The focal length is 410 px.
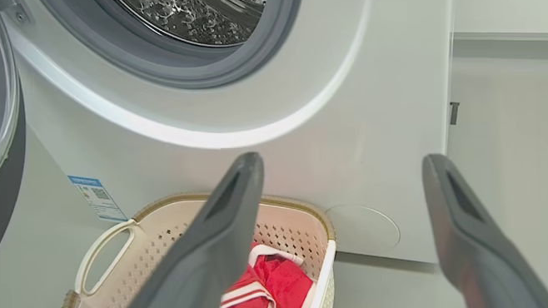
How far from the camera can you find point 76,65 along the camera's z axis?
51.3 centimetres

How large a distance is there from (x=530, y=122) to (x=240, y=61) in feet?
1.94

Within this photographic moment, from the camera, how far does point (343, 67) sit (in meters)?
0.38

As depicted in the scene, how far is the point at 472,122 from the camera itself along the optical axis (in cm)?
74.8

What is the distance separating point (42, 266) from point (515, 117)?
0.89 metres

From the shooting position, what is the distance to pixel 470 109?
0.78 meters

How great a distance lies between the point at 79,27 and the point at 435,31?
0.39m

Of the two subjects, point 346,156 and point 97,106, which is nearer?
point 346,156

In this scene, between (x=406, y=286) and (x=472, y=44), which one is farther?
(x=472, y=44)

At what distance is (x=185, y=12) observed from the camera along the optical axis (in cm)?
67.6

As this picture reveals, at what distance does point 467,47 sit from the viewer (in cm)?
97.6

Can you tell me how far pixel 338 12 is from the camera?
36.0 centimetres

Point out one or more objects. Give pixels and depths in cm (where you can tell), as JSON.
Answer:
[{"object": "cream basket", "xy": [128, 295]}, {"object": "washing machine", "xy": [376, 77], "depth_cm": 37.0}]

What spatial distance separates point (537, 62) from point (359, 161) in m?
0.69

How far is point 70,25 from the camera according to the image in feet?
1.59

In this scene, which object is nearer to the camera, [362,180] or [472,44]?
[362,180]

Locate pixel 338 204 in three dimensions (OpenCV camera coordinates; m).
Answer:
(0.078, 0.062, 0.492)

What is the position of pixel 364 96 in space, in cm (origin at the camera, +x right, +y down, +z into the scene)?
(8.6, -5.5, 38.6)
